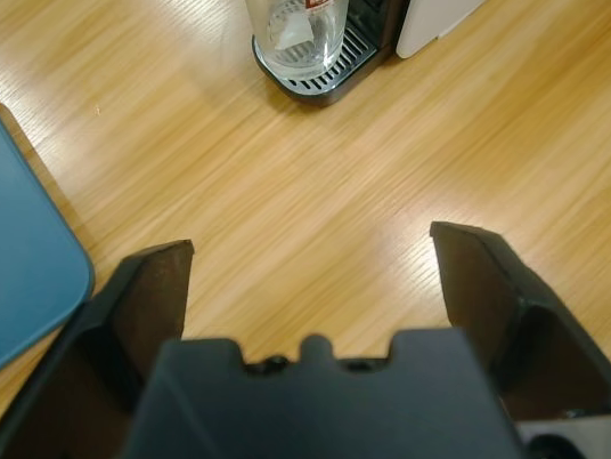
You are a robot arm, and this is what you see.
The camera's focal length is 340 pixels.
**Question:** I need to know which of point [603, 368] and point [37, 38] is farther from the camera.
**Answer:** point [37, 38]

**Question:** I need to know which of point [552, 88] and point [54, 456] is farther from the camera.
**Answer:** point [552, 88]

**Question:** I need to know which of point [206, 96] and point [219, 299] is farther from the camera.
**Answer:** point [206, 96]

